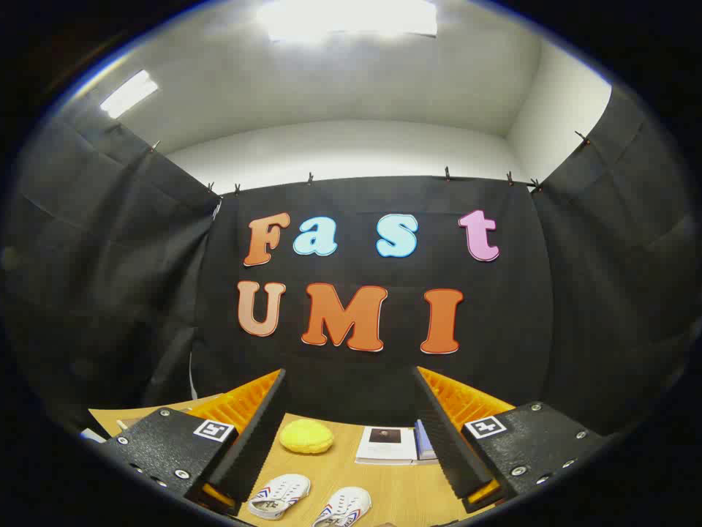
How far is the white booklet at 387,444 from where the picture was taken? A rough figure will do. 534 mm.
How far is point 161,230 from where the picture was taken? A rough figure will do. 1009 mm.
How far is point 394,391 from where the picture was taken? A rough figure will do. 833 mm.
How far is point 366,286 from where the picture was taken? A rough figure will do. 1038 mm.
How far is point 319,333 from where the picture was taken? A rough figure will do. 1005 mm.
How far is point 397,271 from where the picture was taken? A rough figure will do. 1035 mm.
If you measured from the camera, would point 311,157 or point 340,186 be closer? Point 340,186.
